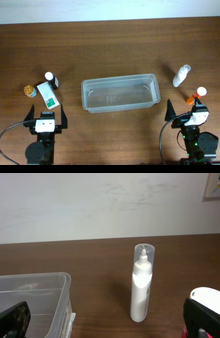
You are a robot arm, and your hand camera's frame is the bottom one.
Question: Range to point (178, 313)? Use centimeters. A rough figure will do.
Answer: Point (178, 313) sits about 30 centimeters away.

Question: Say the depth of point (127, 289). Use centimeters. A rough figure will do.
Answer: It's roughly 36 centimeters from the lens.

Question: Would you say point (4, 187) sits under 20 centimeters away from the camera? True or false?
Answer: false

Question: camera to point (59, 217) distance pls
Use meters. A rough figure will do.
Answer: It's 0.59 meters away.

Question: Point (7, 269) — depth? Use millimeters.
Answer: Looks like 452 millimeters.

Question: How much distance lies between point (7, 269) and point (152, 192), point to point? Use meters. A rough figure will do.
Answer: roughly 0.56 meters

